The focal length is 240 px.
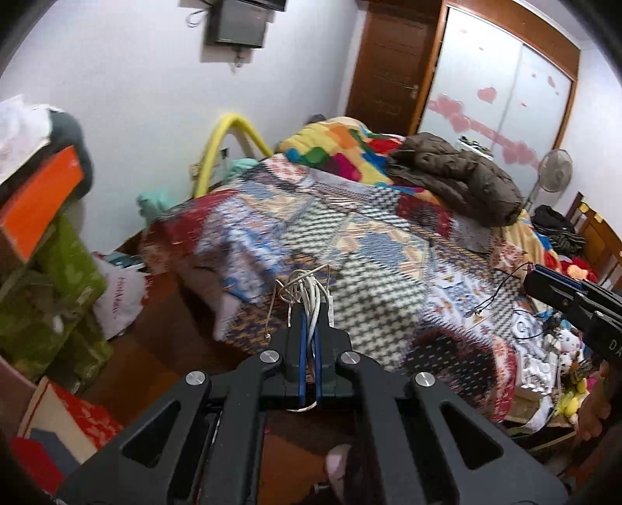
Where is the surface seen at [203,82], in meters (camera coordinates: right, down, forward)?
(-0.553, -0.865, 0.910)

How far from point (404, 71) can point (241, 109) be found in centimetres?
209.9

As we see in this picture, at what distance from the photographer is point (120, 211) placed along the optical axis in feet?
2.73

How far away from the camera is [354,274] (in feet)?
1.59

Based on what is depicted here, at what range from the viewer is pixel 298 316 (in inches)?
4.13

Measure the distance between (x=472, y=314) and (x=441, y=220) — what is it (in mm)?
367

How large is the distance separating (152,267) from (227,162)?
1061 millimetres

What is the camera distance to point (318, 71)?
1.81 m

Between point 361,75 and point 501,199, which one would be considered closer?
point 501,199

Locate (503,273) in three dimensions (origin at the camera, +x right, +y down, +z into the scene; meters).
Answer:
(0.610, 0.074, 0.575)

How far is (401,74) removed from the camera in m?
2.09

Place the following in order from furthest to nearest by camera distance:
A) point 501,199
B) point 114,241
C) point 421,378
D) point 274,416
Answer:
point 114,241, point 274,416, point 501,199, point 421,378

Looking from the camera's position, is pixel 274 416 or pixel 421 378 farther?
pixel 274 416

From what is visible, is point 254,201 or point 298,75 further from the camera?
point 298,75

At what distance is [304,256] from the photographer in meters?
0.50

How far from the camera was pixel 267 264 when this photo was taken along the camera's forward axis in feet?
1.48

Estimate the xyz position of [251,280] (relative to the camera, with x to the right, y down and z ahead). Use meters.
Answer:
(-0.116, 0.058, 0.452)

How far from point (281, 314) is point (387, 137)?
1.04 metres

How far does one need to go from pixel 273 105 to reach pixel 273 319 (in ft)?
5.41

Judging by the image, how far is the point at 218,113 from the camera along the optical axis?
1125 millimetres

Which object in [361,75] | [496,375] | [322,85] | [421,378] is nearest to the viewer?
[421,378]

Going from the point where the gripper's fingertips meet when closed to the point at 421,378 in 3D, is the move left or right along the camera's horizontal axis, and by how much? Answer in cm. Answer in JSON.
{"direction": "right", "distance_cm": 3.6}

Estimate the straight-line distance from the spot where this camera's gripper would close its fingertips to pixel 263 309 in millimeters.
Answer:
358

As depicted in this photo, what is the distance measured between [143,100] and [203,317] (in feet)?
3.15

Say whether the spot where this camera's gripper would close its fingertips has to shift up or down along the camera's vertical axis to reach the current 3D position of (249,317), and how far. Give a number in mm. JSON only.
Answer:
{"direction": "down", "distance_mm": 100}

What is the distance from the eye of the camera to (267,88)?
137.4 centimetres

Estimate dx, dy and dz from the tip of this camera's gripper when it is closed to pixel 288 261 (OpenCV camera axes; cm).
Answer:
(-4.6, -1.3, 34.9)
